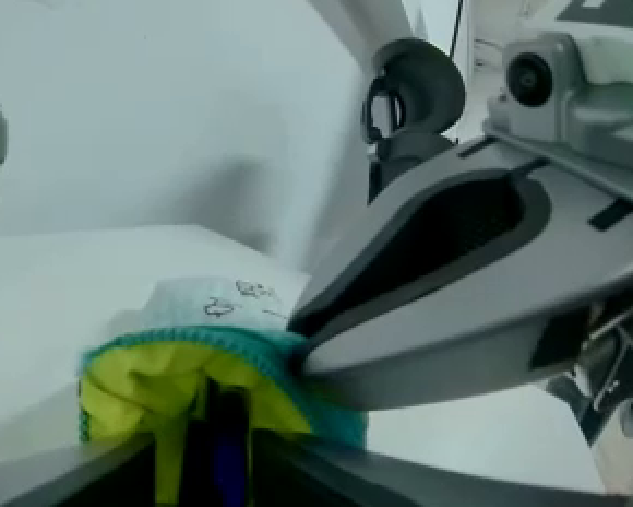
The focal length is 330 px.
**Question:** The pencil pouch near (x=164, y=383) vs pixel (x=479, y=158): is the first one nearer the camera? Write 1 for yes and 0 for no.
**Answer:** 1

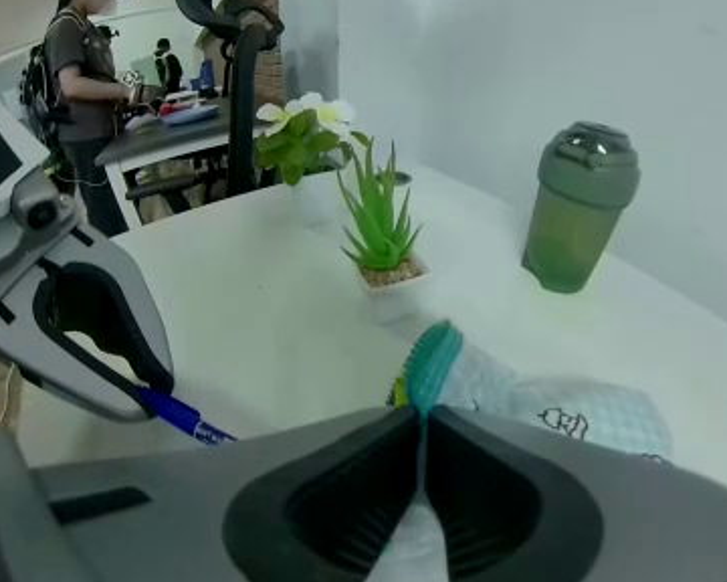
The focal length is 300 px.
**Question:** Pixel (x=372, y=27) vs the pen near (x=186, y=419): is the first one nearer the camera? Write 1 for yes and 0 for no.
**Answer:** 0

